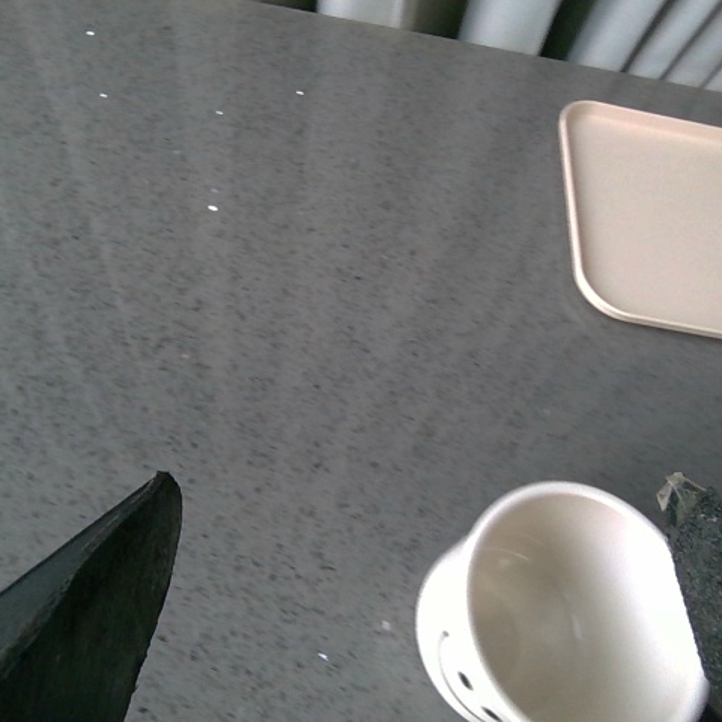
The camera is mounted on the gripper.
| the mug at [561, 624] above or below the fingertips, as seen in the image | Below. |
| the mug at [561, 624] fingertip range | 22.6 centimeters. |
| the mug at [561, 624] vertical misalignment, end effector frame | Down by 17.9 centimeters. |
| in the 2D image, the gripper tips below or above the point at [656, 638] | Above. |
